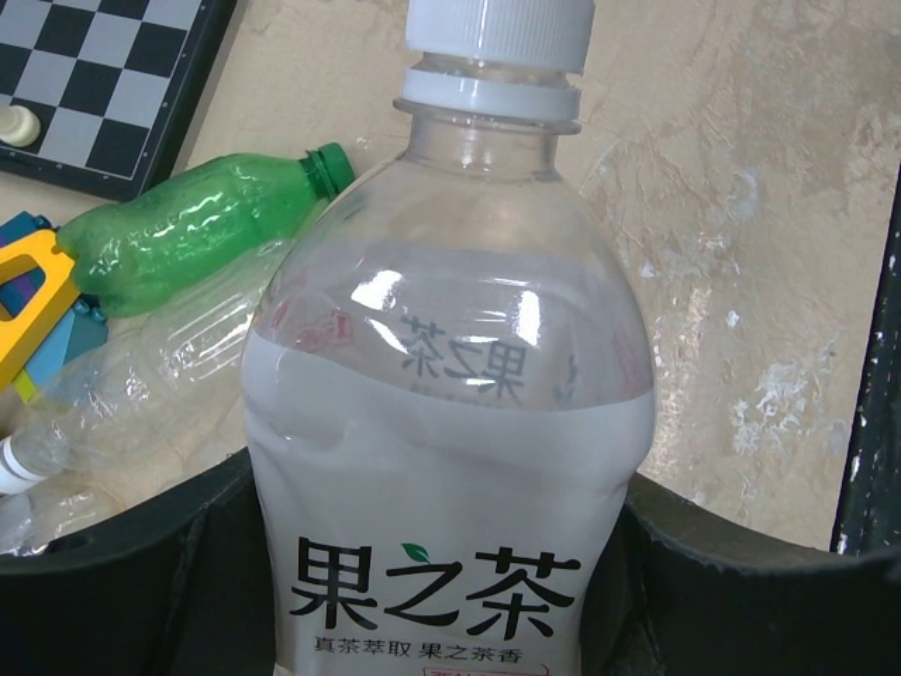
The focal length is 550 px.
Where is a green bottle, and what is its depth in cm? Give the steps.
Position in the image: (142, 249)
Edges: (73, 280), (349, 165)
Span in pixels = √((349 − 73)² + (280 − 165)²) = 299 px
Actual span ≈ 16.0 cm
Depth = focal length × actual span ÷ span in pixels = 550 × 16.0 ÷ 299 = 29.4 cm
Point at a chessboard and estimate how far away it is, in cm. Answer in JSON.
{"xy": [110, 73], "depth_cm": 35.5}
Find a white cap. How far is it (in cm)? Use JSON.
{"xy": [524, 34], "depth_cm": 7.8}
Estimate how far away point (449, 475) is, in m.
0.083
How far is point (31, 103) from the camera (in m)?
0.358
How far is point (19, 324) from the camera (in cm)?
29.8
